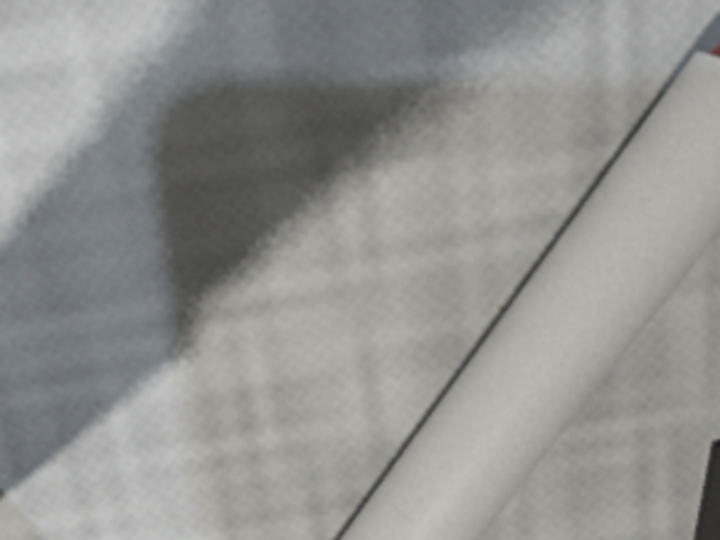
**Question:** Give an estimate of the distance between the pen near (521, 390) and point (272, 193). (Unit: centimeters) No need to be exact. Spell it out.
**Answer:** three centimetres

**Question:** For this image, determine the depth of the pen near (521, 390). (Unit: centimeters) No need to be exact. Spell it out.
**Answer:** nine centimetres

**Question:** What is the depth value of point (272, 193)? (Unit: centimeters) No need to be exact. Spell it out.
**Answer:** eight centimetres

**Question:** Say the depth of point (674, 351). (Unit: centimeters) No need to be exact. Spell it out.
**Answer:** ten centimetres

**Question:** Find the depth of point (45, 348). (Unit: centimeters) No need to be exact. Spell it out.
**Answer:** eight centimetres

